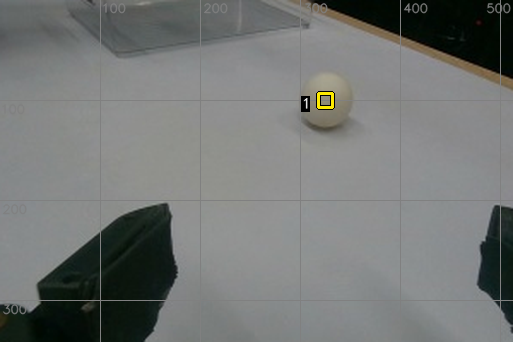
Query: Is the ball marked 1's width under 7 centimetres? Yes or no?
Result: yes
